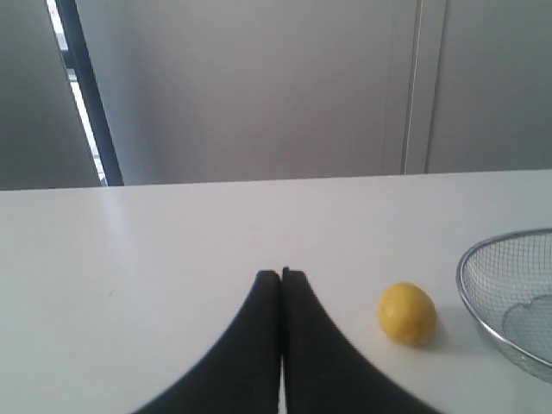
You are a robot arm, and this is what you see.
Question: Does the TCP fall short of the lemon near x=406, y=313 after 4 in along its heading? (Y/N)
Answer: Y

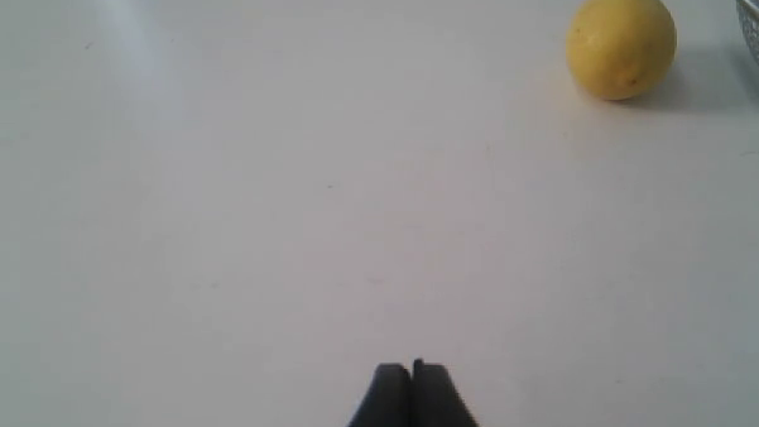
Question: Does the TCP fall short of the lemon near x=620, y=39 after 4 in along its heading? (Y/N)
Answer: Y

